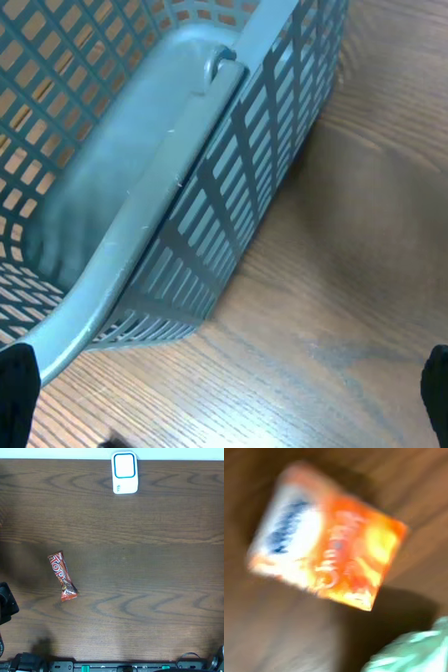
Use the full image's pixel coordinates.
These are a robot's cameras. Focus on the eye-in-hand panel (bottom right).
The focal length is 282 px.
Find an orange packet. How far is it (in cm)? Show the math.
Pixel: (325, 536)
Edges: (266, 512), (391, 564)
Apparent size = sqrt((391 - 266)^2 + (564 - 512)^2) = 135 px
Actual size ≈ 7.3 cm
Distance = focal length * actual size / apparent size = 282 * 7.3 / 135 = 15.2 cm
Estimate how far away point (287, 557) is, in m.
0.139
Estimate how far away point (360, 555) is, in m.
0.149
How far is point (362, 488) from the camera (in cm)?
17.1
